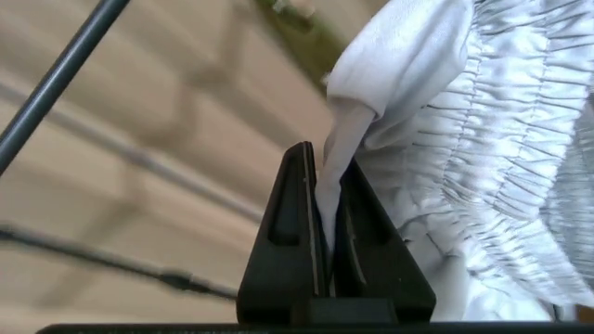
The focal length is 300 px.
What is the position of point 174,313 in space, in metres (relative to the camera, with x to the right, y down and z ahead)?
(-0.355, 0.437, 0.904)

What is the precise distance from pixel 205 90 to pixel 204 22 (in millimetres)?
149

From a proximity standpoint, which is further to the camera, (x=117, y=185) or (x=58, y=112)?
(x=117, y=185)

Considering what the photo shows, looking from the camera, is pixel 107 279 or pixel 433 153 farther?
pixel 107 279

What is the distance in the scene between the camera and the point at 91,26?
35.6 cm

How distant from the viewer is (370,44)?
11.0cm

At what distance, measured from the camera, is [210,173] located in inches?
30.78

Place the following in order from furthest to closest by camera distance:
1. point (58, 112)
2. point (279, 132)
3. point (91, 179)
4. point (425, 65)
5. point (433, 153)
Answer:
point (279, 132) → point (91, 179) → point (58, 112) → point (433, 153) → point (425, 65)

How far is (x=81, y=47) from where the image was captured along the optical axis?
35.7 centimetres

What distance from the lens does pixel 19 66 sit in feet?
1.72

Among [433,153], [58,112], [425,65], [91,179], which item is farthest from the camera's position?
[91,179]

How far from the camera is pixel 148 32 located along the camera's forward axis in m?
0.62

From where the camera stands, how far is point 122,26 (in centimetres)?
58.7

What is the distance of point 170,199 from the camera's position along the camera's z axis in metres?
0.78

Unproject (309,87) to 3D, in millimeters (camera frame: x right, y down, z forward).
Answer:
(44, -219, 844)

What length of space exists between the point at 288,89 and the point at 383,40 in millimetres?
748

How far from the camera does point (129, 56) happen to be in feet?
1.97

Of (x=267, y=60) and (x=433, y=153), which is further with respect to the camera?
(x=267, y=60)

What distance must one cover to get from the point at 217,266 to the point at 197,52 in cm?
61.3

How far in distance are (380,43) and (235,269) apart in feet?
3.20

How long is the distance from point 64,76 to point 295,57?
0.53 meters

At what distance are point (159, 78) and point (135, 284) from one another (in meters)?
0.56

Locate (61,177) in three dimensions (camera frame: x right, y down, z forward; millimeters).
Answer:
(-504, 24, 660)
